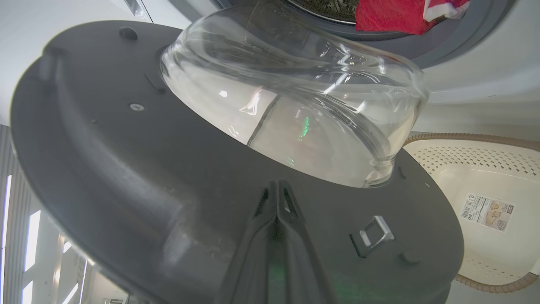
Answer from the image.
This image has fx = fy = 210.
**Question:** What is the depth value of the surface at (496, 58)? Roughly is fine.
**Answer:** about 9 in

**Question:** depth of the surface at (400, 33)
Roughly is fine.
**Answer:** about 11 in

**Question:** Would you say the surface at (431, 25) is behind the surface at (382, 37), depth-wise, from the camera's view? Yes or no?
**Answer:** no

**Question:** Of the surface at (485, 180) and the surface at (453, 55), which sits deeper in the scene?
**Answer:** the surface at (485, 180)

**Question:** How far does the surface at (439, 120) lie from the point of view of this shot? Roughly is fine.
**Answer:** about 15 in

